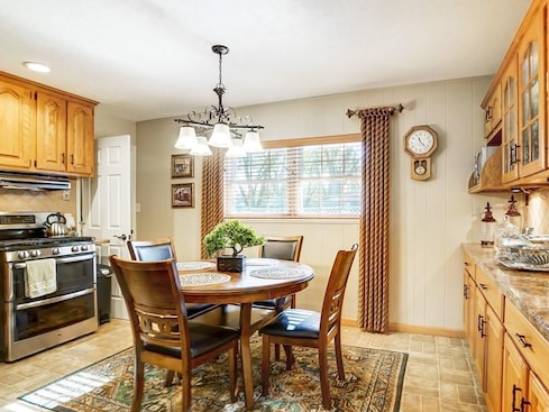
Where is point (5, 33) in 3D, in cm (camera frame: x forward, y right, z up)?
(242, -182, 118)

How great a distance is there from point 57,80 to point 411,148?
11.3 ft

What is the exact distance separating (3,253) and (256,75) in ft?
8.48

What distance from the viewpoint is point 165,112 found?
444 cm

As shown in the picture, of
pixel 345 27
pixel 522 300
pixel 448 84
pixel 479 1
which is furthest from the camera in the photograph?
pixel 448 84

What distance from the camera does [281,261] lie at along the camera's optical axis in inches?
115

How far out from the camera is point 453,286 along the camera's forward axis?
312 cm

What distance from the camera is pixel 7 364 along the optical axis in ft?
9.73

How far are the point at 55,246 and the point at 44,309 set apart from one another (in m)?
0.55

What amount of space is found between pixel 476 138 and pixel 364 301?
1.92m

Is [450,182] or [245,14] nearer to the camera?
[245,14]

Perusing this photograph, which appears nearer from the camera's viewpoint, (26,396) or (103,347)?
(26,396)

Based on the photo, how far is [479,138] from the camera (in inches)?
118

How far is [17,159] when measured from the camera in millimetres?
3322

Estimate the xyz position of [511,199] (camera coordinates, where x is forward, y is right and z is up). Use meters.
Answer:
(2.87, 2.15, 0.06)

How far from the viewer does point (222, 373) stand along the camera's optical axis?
260 cm

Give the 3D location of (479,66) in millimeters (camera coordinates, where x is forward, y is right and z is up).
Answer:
(2726, 1777, 1203)

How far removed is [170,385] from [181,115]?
129 inches

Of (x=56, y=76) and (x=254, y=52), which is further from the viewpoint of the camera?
(x=56, y=76)

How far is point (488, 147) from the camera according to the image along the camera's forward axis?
2591mm

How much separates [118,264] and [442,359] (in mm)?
2516

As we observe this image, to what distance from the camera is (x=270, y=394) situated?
2.25 meters

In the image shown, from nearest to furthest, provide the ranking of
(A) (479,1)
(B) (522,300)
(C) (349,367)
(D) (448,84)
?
(B) (522,300) → (A) (479,1) → (C) (349,367) → (D) (448,84)
